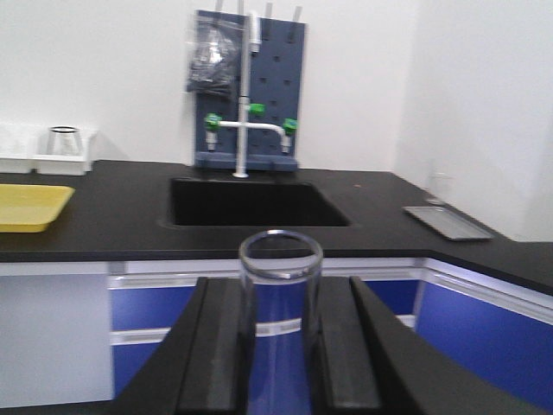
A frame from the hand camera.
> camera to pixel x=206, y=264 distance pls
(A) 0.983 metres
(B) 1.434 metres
A
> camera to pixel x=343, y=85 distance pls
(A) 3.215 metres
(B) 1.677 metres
B
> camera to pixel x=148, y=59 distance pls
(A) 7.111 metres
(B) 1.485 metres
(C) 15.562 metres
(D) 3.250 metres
B
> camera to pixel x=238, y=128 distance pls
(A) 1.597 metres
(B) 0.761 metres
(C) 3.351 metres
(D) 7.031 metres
A
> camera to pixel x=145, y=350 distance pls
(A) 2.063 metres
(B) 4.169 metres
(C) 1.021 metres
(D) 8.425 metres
C
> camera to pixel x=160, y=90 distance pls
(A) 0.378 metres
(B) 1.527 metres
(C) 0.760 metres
B
